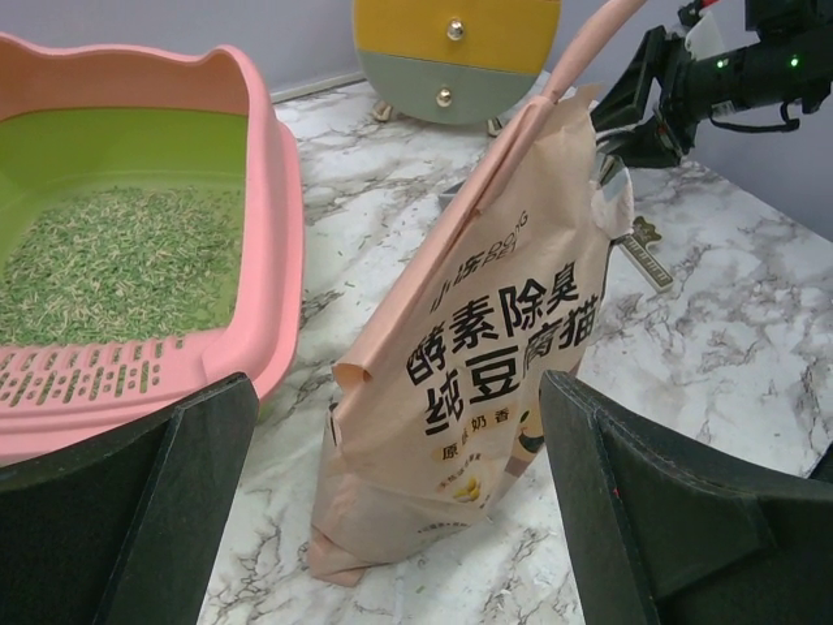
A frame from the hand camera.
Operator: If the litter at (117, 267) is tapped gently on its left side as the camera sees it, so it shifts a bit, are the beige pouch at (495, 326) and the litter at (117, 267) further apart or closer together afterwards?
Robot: Closer together
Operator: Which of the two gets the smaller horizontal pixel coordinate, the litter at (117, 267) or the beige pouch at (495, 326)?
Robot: The litter
